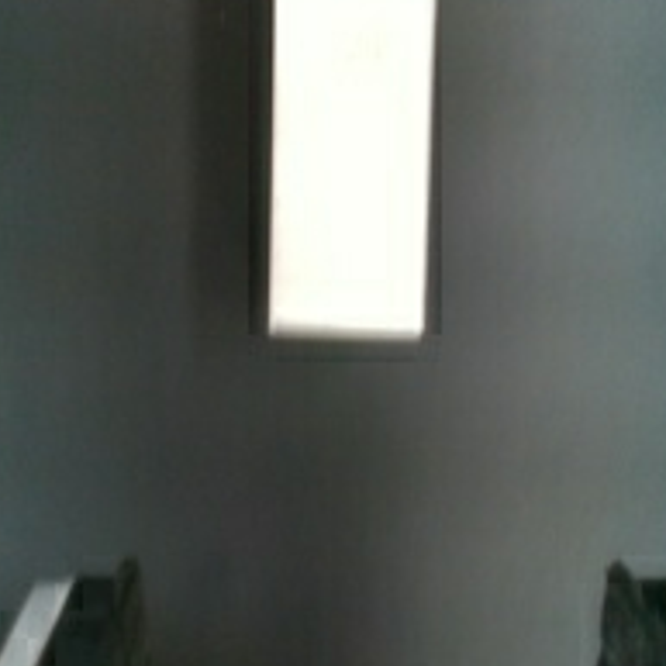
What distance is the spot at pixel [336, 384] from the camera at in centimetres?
14.0

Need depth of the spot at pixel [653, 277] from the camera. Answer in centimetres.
14.9

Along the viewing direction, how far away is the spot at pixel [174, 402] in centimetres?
13.6

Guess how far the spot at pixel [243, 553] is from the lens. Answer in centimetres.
13.8

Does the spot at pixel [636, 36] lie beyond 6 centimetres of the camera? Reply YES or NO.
YES.

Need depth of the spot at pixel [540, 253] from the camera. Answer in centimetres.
14.5

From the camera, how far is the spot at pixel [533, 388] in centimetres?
14.6

